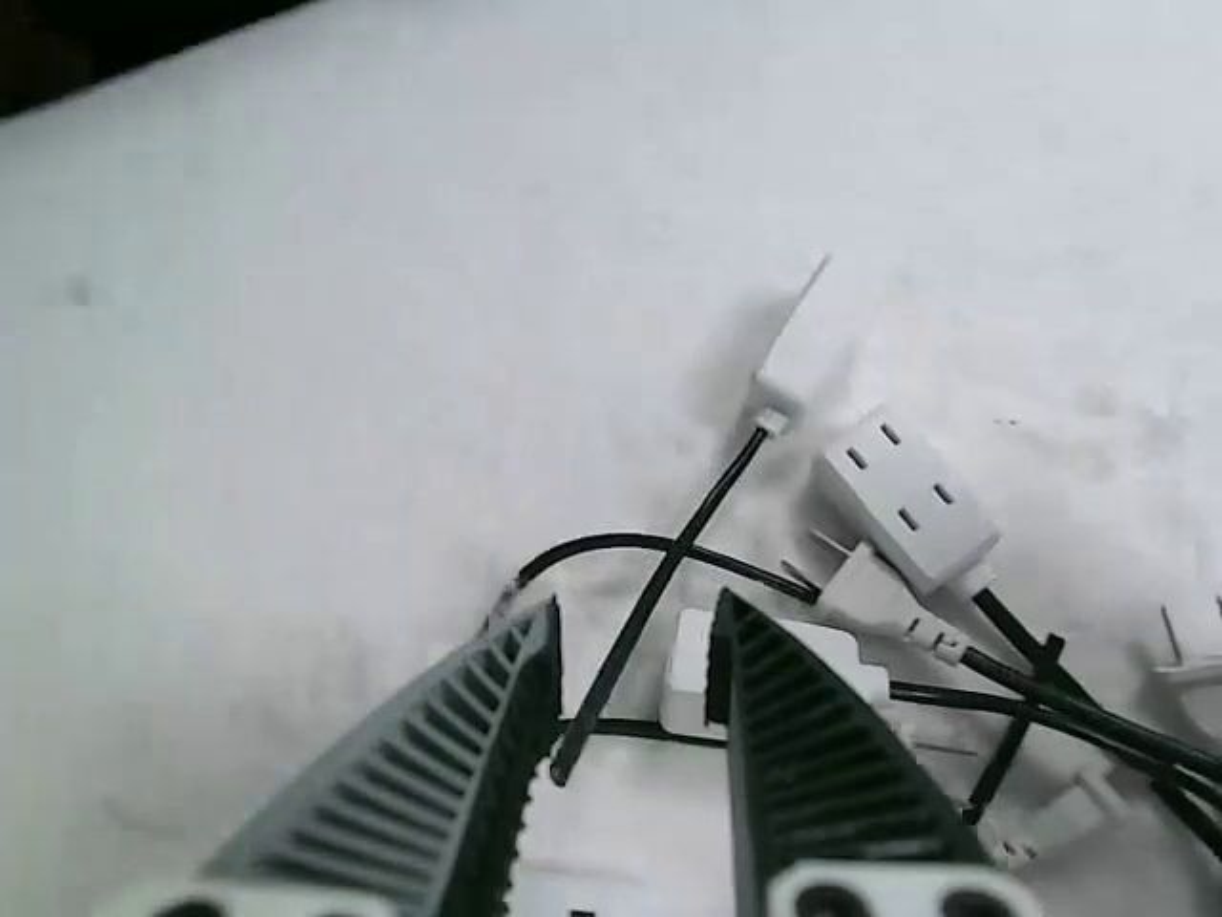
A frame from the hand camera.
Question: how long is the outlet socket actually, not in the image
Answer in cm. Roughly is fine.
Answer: 4

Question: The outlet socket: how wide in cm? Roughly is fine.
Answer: 3

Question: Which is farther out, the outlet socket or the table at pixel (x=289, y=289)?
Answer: table

